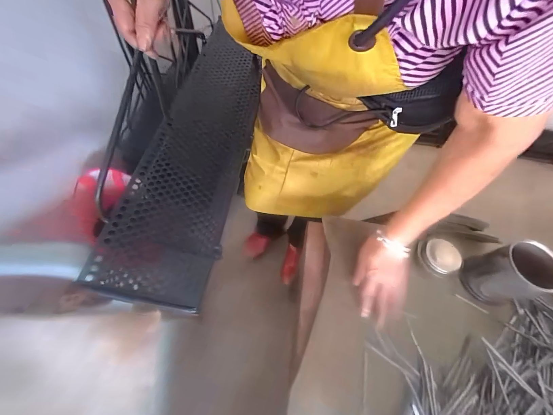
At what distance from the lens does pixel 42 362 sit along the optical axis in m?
0.428

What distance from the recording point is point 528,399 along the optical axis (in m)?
0.344

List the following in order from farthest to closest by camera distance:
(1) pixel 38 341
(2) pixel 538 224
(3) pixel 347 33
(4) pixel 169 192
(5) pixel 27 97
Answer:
(2) pixel 538 224 > (5) pixel 27 97 > (1) pixel 38 341 > (4) pixel 169 192 > (3) pixel 347 33

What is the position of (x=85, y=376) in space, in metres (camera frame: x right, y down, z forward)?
(-0.350, 0.309, 0.450)

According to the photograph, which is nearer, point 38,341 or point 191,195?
point 191,195

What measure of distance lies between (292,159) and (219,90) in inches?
7.73

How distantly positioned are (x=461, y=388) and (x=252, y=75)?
2.146ft

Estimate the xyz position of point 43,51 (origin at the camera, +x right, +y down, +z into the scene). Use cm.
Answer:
(-63.1, -42.2, 66.7)

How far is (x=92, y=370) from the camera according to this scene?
0.457 meters

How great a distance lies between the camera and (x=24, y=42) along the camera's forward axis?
0.618 metres

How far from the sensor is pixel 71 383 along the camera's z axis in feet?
1.440

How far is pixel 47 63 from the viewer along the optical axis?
658 millimetres

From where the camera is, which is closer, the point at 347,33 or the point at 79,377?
the point at 347,33

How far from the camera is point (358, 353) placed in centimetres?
39.3

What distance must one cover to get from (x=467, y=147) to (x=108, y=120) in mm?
1103

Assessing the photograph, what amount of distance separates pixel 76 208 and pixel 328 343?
2.739 ft

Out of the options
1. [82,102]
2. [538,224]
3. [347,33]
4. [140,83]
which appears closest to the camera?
[347,33]

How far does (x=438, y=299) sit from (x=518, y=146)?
42.3 cm

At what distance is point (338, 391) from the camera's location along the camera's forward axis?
14.23 inches

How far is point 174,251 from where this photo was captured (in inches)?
14.01

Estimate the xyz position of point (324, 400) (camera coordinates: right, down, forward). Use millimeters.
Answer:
(69, 278, 353)

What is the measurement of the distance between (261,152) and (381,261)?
0.322 m

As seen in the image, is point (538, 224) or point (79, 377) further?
point (538, 224)
